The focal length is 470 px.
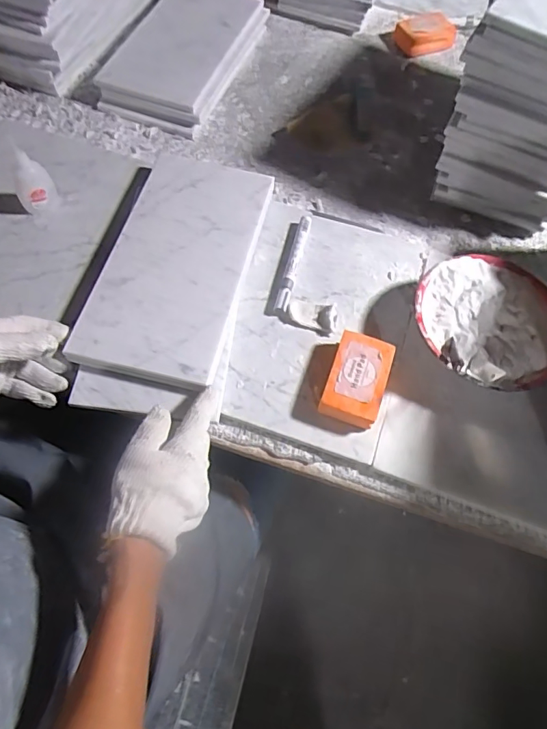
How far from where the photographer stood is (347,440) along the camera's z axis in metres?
0.487

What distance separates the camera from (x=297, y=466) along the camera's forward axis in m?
0.492

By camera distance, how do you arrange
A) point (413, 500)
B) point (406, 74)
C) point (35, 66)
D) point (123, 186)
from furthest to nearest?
point (406, 74) → point (35, 66) → point (123, 186) → point (413, 500)

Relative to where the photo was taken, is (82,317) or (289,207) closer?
(82,317)

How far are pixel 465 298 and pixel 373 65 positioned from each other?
530 mm

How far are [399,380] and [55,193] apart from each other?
0.488 meters

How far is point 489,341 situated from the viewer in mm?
502

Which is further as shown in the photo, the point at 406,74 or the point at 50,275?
the point at 406,74

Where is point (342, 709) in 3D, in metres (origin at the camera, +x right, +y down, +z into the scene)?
(0.157, 0.790, 1.076)

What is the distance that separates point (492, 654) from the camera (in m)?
1.064

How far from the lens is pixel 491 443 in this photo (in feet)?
1.639

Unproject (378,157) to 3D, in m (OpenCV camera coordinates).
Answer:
(0.156, -0.308, 0.700)

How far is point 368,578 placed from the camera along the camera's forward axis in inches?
45.92

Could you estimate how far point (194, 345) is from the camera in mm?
492

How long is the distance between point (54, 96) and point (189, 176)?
0.304 meters

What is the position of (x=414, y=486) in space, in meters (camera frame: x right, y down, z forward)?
(0.144, 0.124, 0.479)

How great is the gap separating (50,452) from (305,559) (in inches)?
33.24

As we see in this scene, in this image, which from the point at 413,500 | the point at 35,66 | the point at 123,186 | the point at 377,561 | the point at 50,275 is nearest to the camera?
the point at 413,500

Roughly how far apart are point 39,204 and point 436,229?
52.0cm

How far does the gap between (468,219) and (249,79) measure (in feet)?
1.411

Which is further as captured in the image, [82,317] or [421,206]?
[421,206]

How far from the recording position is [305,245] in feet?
1.933

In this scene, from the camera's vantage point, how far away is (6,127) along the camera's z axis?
26.40 inches
